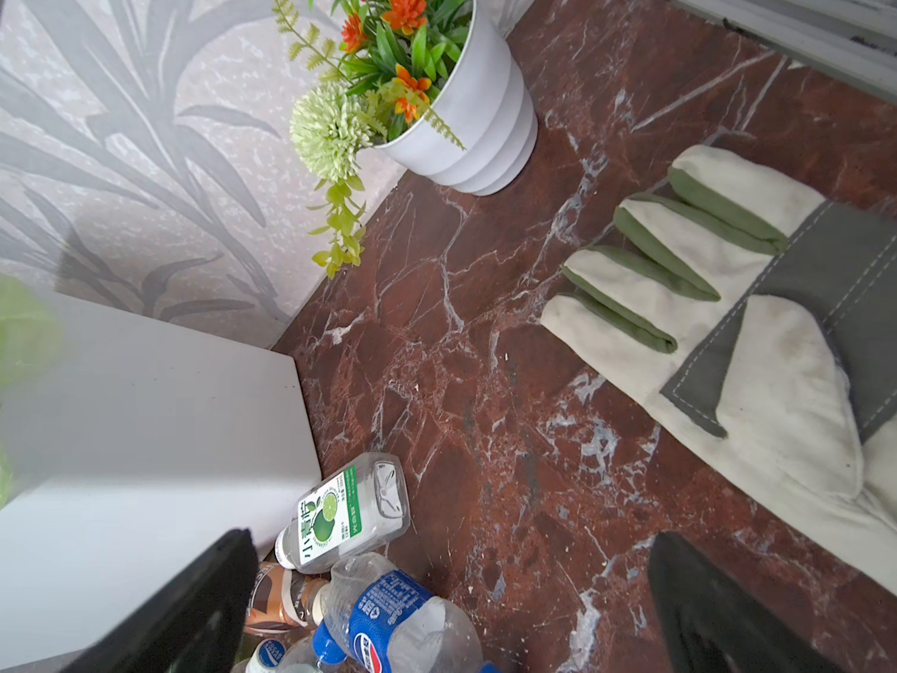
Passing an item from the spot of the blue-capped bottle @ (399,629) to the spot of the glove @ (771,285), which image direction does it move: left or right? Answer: right
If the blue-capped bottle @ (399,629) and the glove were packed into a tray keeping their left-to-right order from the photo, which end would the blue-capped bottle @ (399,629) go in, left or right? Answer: left
